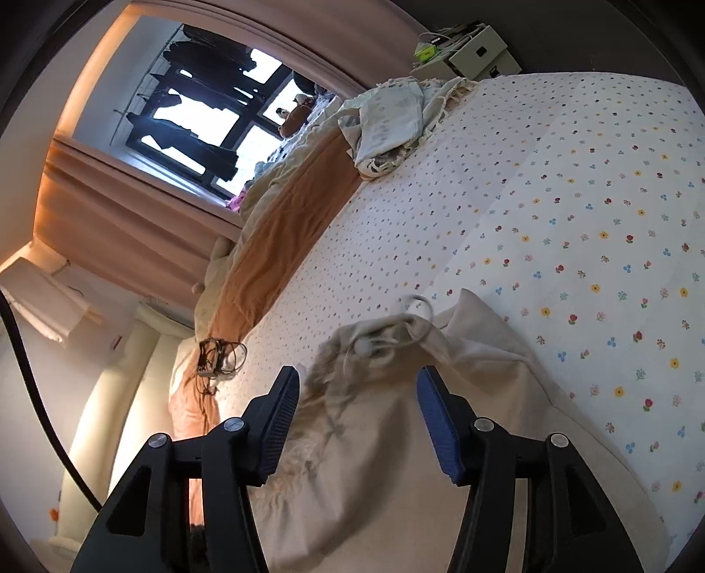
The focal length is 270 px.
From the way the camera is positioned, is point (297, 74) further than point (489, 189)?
Yes

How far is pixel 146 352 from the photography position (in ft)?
4.559

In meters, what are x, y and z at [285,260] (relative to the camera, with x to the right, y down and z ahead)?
(-0.226, -0.133, 0.827)

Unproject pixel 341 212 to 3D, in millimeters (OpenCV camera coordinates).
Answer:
(-39, -232, 671)

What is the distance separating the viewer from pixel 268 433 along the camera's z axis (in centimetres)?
7.3

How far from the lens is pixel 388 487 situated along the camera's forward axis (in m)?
0.197

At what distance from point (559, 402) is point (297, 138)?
83.90 inches

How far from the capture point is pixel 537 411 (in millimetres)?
139

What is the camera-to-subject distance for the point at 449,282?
278mm

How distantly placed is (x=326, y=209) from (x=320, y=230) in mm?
80

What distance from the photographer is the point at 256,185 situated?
1.065 m

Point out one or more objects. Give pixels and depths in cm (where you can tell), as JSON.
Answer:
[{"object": "knot", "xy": [364, 344]}, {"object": "bright window", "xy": [206, 115]}, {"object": "crumpled pale cloth", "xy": [388, 118], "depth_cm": 59.3}]

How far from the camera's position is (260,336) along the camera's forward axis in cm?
79.1

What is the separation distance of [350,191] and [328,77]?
3.135 feet

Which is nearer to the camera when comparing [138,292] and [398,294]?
[398,294]

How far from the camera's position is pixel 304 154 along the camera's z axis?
0.790m

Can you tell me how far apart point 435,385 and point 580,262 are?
17.3 cm

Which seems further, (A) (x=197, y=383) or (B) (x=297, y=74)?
(B) (x=297, y=74)
